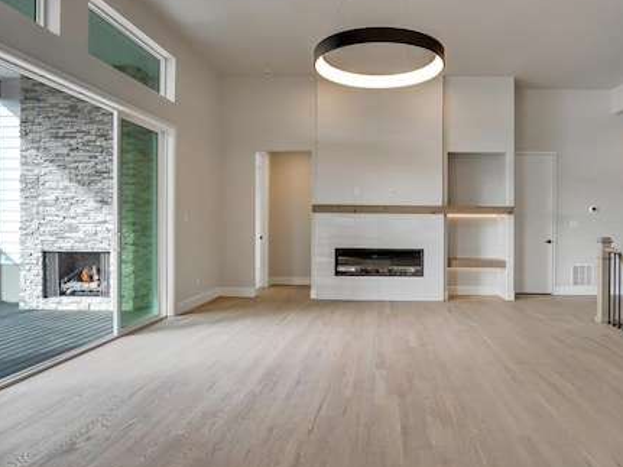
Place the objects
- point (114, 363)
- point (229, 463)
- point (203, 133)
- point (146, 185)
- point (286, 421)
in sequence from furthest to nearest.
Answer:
point (203, 133)
point (146, 185)
point (114, 363)
point (286, 421)
point (229, 463)

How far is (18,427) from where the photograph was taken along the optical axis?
2.71 metres

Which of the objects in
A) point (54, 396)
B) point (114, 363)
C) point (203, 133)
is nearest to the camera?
point (54, 396)

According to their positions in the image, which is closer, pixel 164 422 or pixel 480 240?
pixel 164 422

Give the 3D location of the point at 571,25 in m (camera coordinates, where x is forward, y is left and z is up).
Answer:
(4.34, -3.12, 2.50)

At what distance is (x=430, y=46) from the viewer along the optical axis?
326 cm

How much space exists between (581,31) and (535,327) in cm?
369

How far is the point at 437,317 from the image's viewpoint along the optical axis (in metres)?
5.25

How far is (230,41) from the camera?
18.0 ft

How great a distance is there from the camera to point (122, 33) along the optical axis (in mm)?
4638

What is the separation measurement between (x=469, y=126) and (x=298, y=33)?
3094 millimetres

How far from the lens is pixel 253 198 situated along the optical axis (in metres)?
6.91

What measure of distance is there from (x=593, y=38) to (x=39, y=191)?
24.9ft

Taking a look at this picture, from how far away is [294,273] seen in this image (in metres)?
8.13

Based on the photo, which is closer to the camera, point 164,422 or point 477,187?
point 164,422

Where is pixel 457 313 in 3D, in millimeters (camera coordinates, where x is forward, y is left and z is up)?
(5462, -2069, -1111)

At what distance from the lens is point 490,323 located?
4860 millimetres

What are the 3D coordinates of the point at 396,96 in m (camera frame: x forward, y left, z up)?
(6.31, -1.41, 2.24)

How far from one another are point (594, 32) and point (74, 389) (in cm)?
647

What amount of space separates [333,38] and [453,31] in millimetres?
2206

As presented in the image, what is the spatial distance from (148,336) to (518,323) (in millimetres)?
4335

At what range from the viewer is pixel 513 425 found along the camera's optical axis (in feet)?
7.74

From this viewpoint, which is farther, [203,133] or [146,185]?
[203,133]
